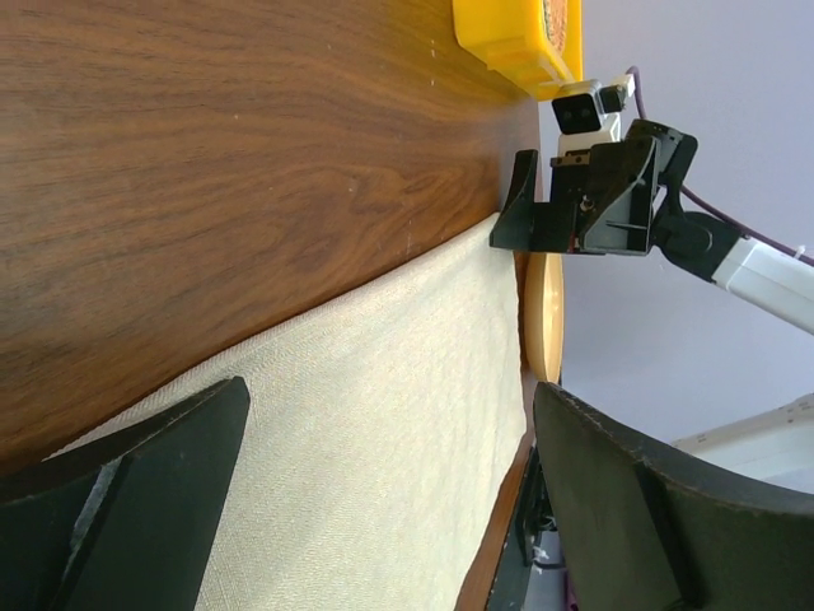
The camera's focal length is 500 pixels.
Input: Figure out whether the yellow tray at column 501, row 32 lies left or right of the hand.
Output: Right.
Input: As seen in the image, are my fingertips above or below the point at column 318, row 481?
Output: Above.
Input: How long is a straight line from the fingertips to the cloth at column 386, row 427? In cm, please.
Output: Approximately 10.5 cm.
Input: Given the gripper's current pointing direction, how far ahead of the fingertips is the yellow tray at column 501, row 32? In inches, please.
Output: Approximately 11.1 in.
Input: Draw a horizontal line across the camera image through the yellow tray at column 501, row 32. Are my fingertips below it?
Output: Yes.
